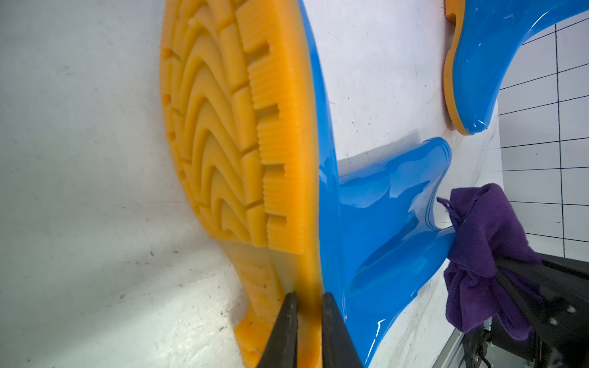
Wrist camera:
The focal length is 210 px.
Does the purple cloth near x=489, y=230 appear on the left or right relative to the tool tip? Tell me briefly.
From what I can see, right.
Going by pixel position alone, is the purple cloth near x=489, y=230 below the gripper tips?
No.
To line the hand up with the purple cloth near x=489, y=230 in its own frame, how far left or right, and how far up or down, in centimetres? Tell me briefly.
Go 18.6 cm right and 4.2 cm down.
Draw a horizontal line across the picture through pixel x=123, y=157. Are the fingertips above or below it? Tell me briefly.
The fingertips appear below pixel x=123, y=157 in the picture.
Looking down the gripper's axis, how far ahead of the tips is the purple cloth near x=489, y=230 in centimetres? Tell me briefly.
Looks like 10.0 cm.
